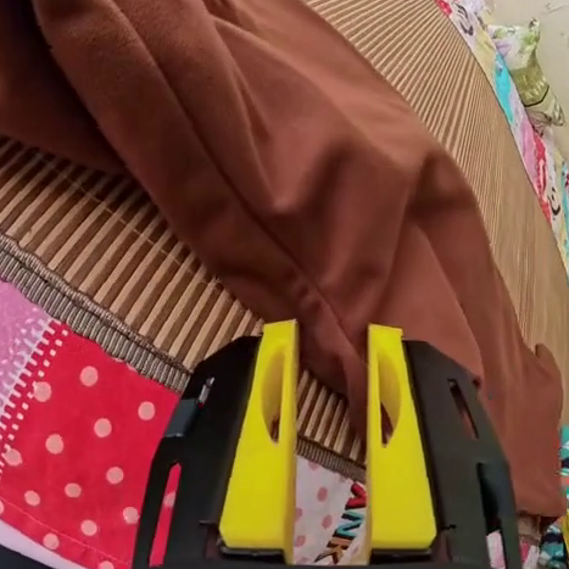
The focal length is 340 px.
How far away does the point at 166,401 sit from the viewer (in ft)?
0.537

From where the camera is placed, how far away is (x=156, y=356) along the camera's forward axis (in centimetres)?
16.6

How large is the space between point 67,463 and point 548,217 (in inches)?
51.46

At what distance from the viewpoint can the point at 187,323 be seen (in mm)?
180

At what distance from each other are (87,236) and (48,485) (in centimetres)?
12.0

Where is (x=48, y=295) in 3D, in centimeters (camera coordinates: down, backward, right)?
(0.2, -14.3, -11.1)

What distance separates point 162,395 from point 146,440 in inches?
0.95

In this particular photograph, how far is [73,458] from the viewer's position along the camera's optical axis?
0.439 feet

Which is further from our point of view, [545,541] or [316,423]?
[545,541]

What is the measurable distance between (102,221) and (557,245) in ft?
4.161

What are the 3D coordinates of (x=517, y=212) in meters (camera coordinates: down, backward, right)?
(-0.177, -0.646, 0.505)

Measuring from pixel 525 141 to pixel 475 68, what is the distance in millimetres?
485

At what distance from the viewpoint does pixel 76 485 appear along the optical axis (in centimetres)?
13.1

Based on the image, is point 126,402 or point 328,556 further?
point 328,556

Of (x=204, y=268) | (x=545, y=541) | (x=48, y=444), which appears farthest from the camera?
(x=545, y=541)

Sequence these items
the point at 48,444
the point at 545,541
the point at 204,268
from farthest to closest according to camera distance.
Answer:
the point at 545,541
the point at 204,268
the point at 48,444

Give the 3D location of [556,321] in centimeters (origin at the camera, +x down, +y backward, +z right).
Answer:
(7.9, -75.2, 74.3)

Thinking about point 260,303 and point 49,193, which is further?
point 260,303

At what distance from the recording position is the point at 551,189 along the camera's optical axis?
104.1 centimetres

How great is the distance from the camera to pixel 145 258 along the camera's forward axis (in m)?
0.174

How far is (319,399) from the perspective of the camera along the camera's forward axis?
8.51 inches

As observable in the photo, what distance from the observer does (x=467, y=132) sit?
50.9 centimetres

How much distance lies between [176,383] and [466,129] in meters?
0.585
